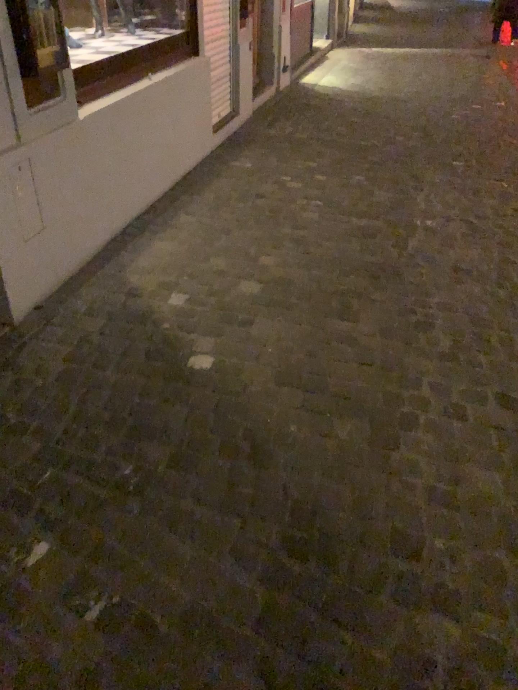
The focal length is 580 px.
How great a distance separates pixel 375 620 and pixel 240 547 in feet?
1.21

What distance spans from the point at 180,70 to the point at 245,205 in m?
1.02

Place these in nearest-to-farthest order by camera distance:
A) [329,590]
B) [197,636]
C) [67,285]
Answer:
[197,636]
[329,590]
[67,285]

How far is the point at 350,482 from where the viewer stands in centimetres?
169

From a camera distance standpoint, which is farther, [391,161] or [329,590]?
[391,161]

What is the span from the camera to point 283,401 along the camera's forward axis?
1974mm

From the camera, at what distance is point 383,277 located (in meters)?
2.82

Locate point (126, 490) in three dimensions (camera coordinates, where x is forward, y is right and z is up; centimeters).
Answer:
(162, -37, -43)

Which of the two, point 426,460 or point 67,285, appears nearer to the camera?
point 426,460

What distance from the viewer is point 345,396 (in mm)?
2023

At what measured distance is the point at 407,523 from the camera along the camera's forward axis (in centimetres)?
157

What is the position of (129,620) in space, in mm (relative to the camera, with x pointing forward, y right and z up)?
(1312, -292, -642)

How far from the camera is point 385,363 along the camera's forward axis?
2203mm

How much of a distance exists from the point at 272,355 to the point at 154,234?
1.25 metres

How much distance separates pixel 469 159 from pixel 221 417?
377cm

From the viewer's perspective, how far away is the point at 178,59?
3.73 metres

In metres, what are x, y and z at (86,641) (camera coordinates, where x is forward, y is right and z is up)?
(1.27, -0.38, -0.67)

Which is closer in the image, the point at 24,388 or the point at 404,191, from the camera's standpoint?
the point at 24,388

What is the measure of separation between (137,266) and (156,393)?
99 cm

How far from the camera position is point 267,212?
11.4 ft

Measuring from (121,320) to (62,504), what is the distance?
932 mm

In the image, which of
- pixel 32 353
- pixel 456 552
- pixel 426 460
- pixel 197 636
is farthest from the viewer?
pixel 32 353

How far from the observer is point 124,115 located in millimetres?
2992
